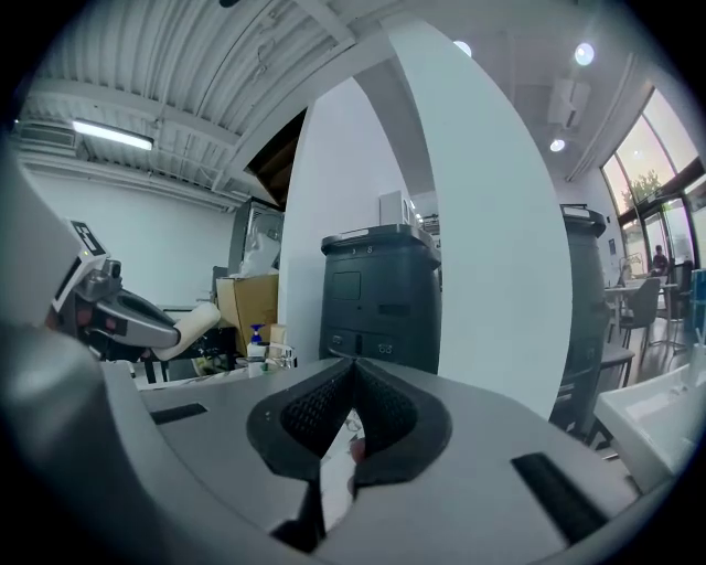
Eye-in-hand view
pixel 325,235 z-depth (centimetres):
113.7
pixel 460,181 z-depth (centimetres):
23.8
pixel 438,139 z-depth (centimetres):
25.7
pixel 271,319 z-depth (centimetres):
92.7
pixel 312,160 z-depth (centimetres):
101.9
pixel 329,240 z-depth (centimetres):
77.6
